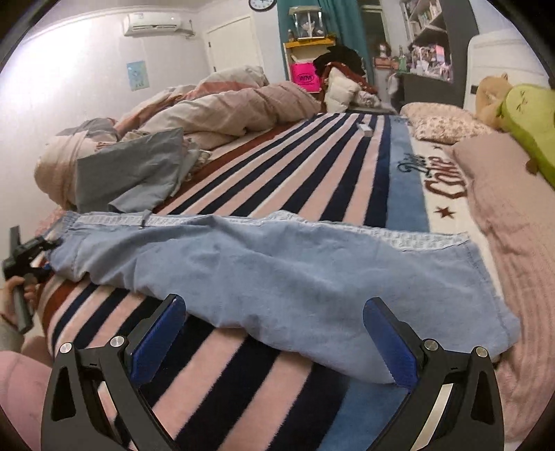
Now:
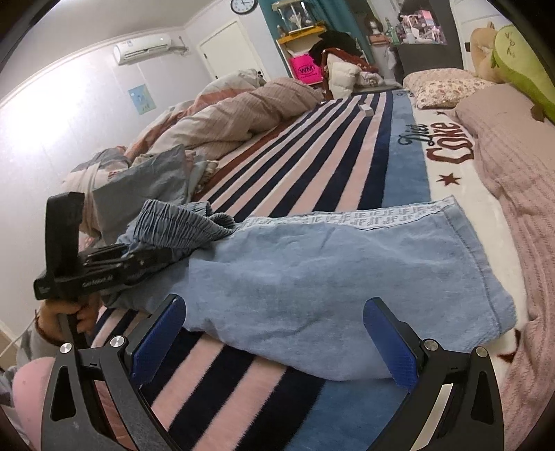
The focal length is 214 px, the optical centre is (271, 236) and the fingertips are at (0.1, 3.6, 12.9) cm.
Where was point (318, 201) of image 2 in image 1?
[324, 212]
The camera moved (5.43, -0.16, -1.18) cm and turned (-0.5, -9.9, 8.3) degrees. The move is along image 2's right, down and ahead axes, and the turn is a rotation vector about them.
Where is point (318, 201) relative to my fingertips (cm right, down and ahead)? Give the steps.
Same point in image 1: (324, 212)
Lens distortion: small
Without the rotation = (324, 212) rotated by (0.5, 9.9, -8.3) degrees = (361, 198)
Shift in x = 361 − 318 = 43 px
Pixels from centre = 361 − 271 = 90 px
Depth = (focal length × move right − pixels from centre × move ahead) ÷ shift = (214 × 5.43 − 90 × (-1.18)) ÷ 43 = (1162.02 − (-106.2)) ÷ 43 = 1268.22 ÷ 43 = 29.5 cm
Right of the camera ≈ 6.7 cm
Down from the camera ≈ -4.9 cm
From the fingertips = (right, down, depth) − fingertips = (6.7, -4.9, 29.5) − (0.1, 3.6, 12.9) = (6.6, -8.5, 16.6) cm
Between the fingers? no
